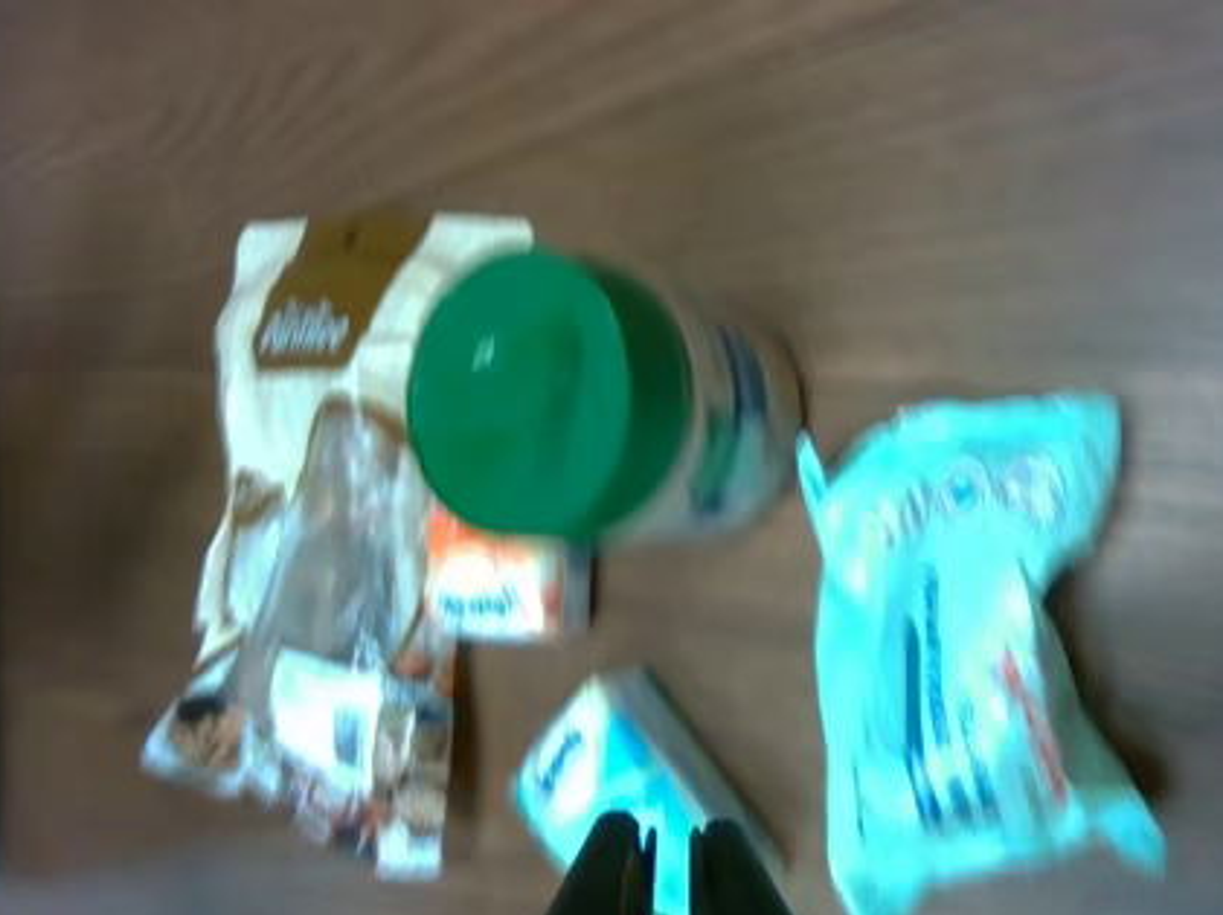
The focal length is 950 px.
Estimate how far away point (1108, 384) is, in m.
0.22
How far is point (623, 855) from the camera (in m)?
0.08
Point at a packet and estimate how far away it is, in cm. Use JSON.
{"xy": [977, 782], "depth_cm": 20.0}
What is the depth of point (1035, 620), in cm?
19.3
